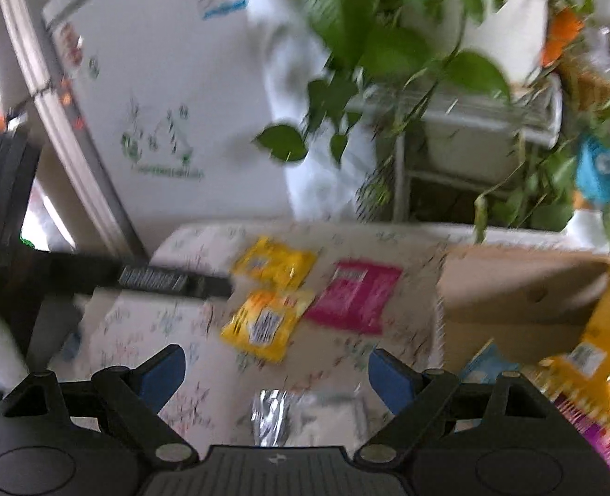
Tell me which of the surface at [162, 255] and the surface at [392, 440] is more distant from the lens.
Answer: the surface at [162, 255]
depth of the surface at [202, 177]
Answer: 0.500m
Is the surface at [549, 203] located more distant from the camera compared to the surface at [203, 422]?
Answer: yes
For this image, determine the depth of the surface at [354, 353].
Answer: 0.285m
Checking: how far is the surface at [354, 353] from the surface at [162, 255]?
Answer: 0.299m
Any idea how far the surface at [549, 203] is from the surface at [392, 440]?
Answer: 0.372m
